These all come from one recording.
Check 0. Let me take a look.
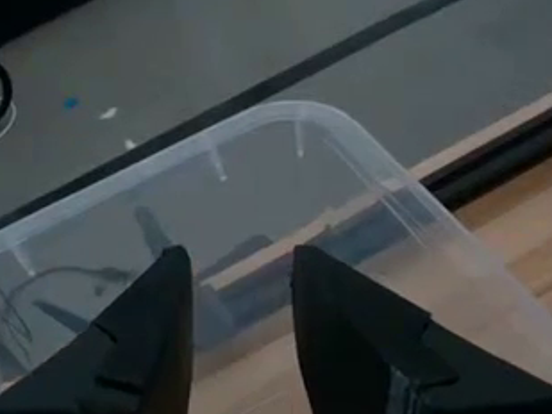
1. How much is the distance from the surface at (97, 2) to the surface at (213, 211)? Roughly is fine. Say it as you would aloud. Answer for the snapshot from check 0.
Seven feet.
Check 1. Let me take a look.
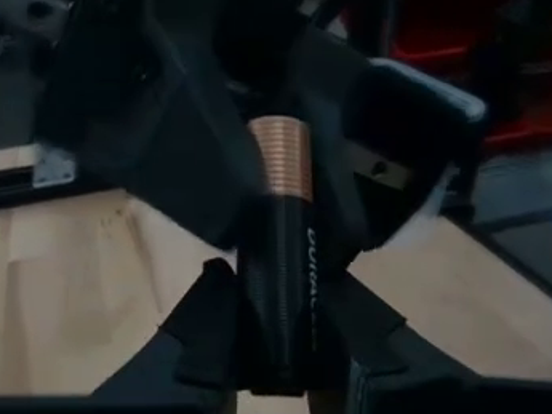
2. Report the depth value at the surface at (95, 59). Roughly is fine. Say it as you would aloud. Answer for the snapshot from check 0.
Six feet.
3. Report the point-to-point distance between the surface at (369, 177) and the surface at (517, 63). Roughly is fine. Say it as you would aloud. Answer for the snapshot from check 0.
Five feet.
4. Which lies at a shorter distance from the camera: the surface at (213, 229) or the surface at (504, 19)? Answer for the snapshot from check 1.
The surface at (213, 229).
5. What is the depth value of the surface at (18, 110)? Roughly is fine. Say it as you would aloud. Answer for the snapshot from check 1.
Ten feet.
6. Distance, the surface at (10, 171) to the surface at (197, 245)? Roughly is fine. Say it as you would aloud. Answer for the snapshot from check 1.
One foot.
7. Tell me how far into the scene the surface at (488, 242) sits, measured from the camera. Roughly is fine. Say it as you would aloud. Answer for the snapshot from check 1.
Two feet.
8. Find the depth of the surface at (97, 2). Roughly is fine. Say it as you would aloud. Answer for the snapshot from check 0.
Seven feet.
